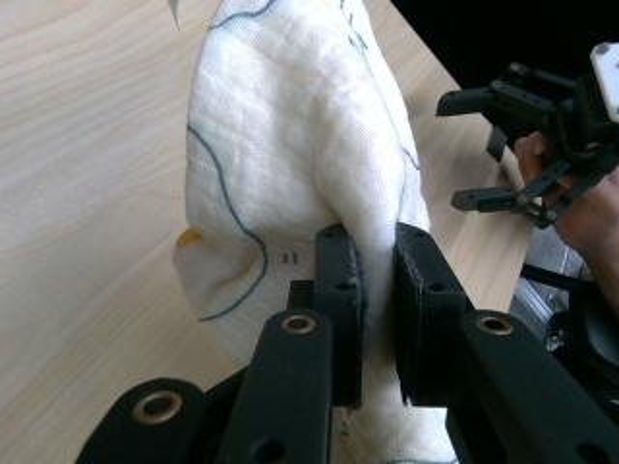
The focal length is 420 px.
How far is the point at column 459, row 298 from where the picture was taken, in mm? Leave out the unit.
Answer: 75
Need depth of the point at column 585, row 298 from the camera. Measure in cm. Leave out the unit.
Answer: 41.5
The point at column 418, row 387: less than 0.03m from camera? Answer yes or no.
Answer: no
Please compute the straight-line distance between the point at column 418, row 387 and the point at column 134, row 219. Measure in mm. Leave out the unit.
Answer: 173
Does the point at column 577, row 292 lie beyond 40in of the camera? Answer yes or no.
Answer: no
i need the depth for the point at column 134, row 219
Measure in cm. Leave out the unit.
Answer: 21.2
